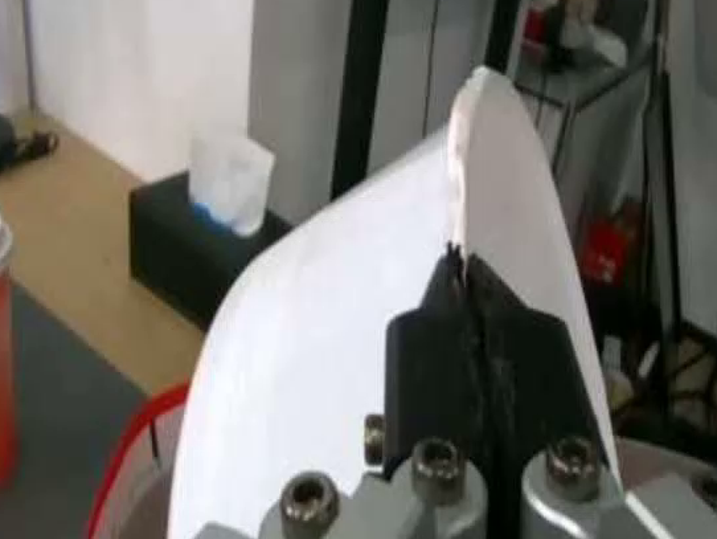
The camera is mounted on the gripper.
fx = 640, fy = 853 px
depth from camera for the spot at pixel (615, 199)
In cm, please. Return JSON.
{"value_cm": 270.0}
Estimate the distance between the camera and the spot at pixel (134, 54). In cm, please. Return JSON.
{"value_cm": 104.7}
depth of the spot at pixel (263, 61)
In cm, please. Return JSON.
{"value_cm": 93.0}
